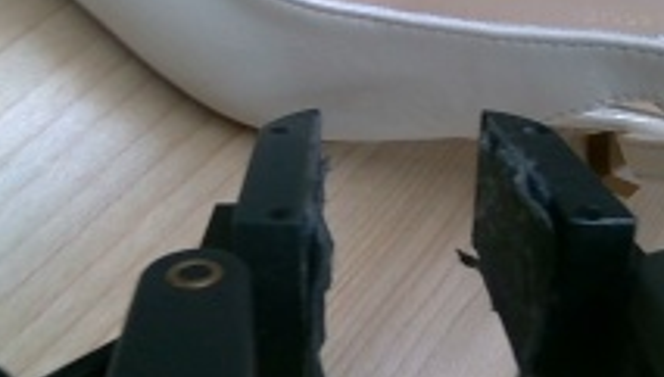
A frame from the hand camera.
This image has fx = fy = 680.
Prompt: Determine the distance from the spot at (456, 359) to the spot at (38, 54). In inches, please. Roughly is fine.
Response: About 4 inches

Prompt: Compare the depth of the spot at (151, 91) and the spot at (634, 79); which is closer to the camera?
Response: The spot at (634, 79)

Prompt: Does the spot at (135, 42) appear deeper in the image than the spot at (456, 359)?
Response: No

